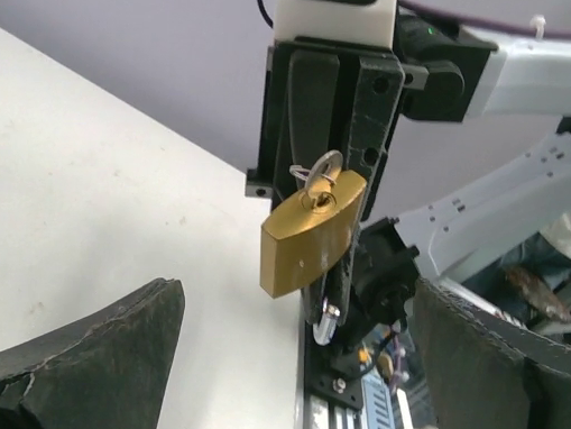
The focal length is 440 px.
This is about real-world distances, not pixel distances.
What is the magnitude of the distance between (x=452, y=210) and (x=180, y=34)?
46.8 cm

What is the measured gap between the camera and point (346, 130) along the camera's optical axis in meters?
0.212

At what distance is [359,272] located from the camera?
444 millimetres

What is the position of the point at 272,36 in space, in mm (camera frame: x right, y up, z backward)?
(-19, 259, -653)

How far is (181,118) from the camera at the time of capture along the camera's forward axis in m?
0.713

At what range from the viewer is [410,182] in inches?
29.61

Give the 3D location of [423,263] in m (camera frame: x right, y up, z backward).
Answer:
(0.135, -0.048, -0.426)

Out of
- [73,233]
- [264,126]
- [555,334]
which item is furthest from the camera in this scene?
[555,334]

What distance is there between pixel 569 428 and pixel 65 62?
765 millimetres

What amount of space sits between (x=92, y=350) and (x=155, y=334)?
0.118ft

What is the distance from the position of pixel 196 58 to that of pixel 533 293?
67.56 inches

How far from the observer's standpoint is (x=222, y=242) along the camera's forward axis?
0.535 meters

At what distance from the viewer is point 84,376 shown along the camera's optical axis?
0.083m

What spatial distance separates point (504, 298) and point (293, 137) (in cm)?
199.5

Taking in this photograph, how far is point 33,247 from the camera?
37.3 cm

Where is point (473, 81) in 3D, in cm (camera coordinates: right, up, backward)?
(13.1, 9.2, -30.5)

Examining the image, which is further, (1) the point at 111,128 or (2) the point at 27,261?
(1) the point at 111,128

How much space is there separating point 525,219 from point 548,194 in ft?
0.100

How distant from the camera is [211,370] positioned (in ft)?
1.249

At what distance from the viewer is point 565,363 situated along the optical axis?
74mm

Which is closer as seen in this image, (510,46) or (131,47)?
(510,46)

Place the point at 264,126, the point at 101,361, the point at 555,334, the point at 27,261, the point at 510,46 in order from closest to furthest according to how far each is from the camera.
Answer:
1. the point at 101,361
2. the point at 264,126
3. the point at 510,46
4. the point at 27,261
5. the point at 555,334

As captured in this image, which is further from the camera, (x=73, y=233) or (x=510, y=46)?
(x=73, y=233)
